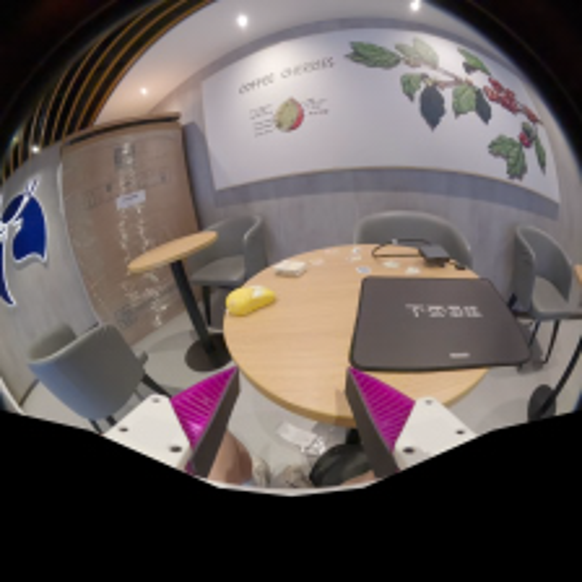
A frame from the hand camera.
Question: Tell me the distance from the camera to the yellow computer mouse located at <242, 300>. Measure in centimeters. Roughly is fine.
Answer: 40 cm

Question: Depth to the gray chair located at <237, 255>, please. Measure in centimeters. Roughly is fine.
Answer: 199 cm

